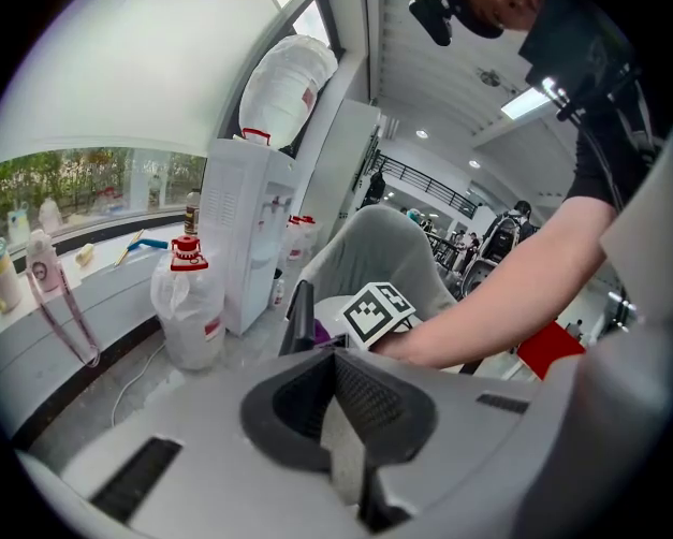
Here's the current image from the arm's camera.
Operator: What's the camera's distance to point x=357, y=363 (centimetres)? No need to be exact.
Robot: 9 cm
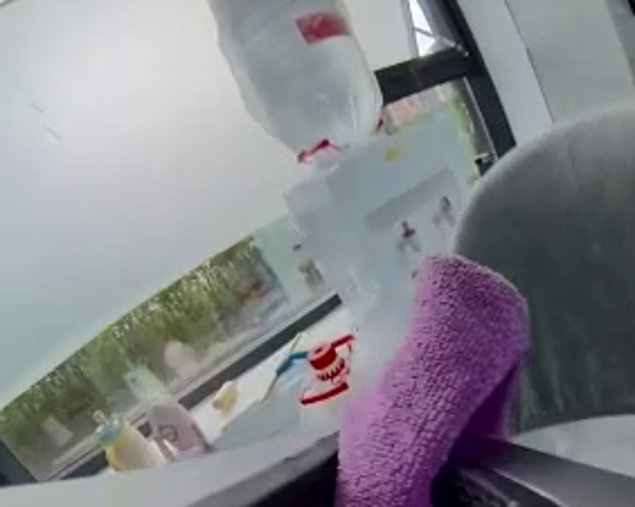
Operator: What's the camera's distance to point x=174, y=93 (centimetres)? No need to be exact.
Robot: 115 cm
